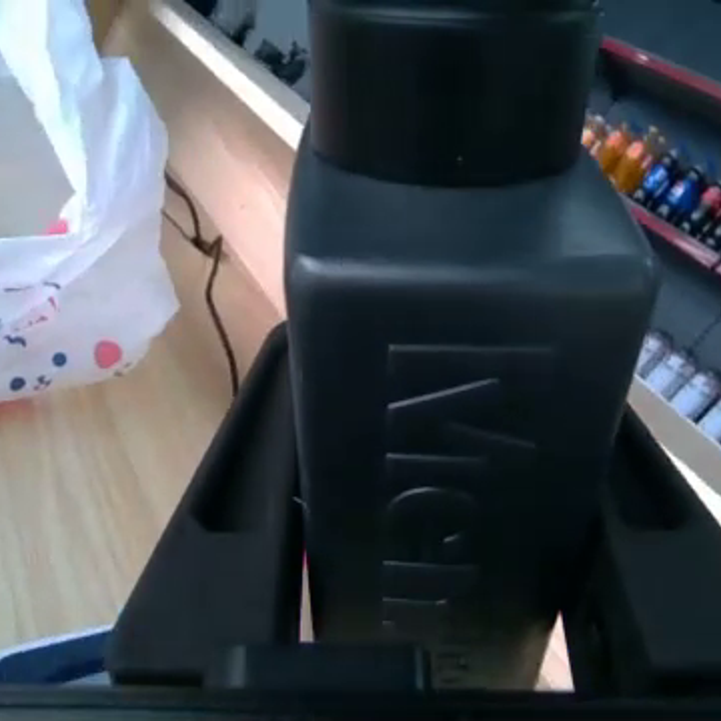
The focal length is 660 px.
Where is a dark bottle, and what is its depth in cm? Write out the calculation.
Position in the image: (475, 269)
Edge pixels: (289, 344), (639, 344)
Apparent span = 639 - 289 = 350 px
True span: about 3.5 cm
Depth = focal length * true span / apparent span = 660 * 3.5 / 350 = 6.6 cm
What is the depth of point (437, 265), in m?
0.06
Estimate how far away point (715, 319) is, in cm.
177.6
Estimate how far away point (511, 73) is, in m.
0.06
